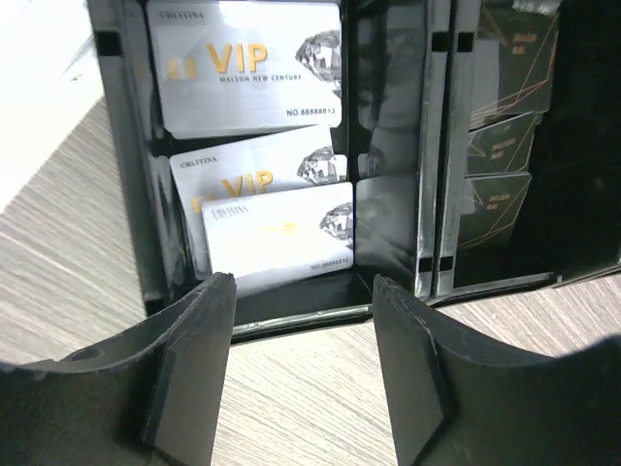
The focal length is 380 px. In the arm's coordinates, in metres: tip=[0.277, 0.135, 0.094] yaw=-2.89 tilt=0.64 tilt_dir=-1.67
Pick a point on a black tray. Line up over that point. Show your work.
Black tray: pixel (289, 313)
Where the gripper would land: (273, 234)
Error right in the picture ≈ 0.003 m
Error up in the picture ≈ -0.035 m
Picture right, in the arm's axes = (cos(yaw), sin(yaw)) = (cos(-2.89), sin(-2.89)) = (-0.969, -0.249)
Picture up, in the arm's axes = (-sin(yaw), cos(yaw)) = (0.249, -0.969)
Move = error right × picture right + error up × picture up = 0.003 × (-0.969, -0.249) + (-0.035) × (0.249, -0.969) = (-0.012, 0.033) m
Goal = tip + move = (0.277, 0.135) + (-0.012, 0.033) = (0.265, 0.168) m
Length of the move = √((-0.012)² + 0.033²) = 0.035 m
Lined up before the move (within 0.02 m)? 0.035 ≥ 0.02, so no
